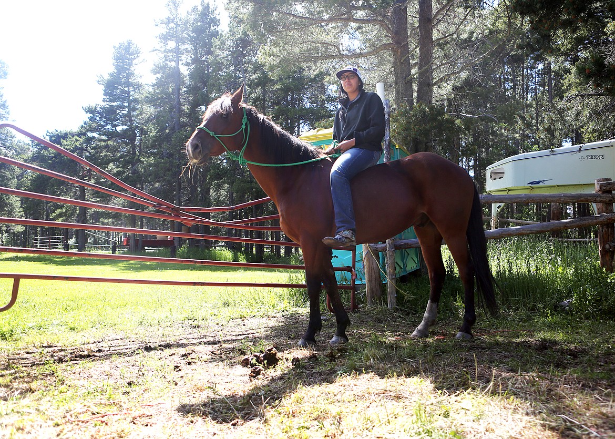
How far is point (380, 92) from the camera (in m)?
5.676
